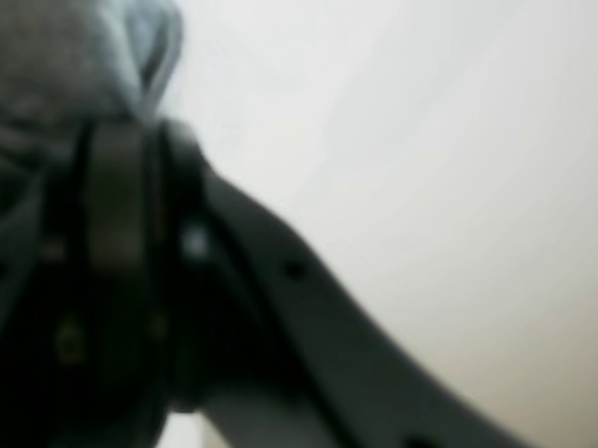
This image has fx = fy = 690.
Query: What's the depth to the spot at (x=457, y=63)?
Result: 487mm
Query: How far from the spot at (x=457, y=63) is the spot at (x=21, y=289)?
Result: 445mm
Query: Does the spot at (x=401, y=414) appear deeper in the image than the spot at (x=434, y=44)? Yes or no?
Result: No
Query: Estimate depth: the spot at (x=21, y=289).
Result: 78mm
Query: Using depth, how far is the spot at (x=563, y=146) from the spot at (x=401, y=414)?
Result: 510mm
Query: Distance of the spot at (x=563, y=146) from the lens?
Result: 541mm
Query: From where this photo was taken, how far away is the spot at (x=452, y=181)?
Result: 537mm
